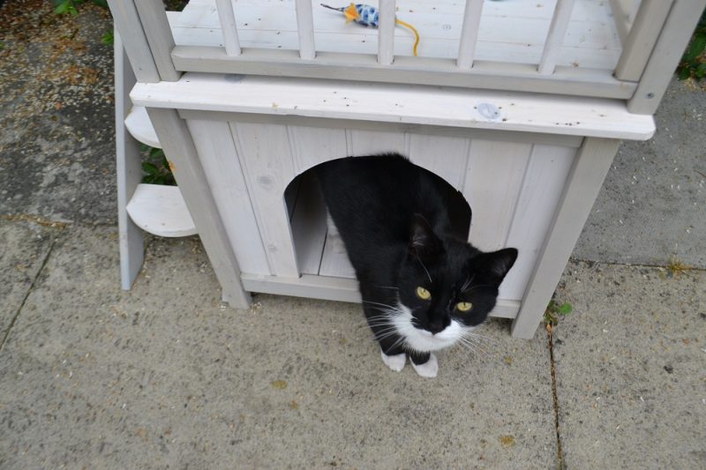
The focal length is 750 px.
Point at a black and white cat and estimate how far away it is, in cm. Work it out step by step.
Position in the image: (410, 255)
Edges: (363, 158), (454, 343)
Apparent span = √((454 - 363)² + (343 - 158)²) = 206 px
Real span ≈ 28.7 cm
Depth = focal length · real span / apparent span = 750 · 28.7 / 206 = 104.5 cm
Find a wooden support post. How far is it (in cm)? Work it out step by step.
Position in the image: (125, 171)
Edges: (116, 30), (129, 289)
Apparent span = √((129 - 116)² + (289 - 30)²) = 259 px
Real span ≈ 43.7 cm
Depth = focal length · real span / apparent span = 750 · 43.7 / 259 = 126.5 cm
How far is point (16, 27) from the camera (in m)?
1.775
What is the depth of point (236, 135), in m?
0.967
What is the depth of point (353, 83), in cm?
88.2
